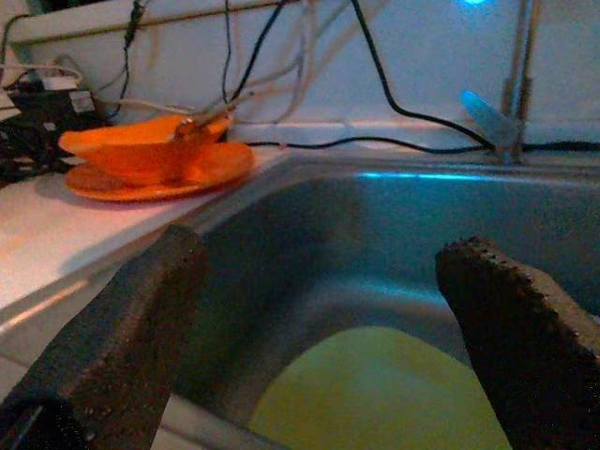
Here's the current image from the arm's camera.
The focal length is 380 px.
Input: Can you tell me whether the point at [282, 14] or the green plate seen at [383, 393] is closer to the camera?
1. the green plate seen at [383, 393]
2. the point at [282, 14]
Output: 1.
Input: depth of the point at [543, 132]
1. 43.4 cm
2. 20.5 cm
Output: 1.
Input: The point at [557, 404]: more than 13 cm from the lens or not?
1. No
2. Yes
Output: 1.
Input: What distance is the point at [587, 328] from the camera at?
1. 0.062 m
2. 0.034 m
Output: 1.
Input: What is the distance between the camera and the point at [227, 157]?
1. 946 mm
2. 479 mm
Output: 2.
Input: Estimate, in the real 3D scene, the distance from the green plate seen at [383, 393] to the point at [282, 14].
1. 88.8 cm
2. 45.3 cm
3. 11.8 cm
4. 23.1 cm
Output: 2.
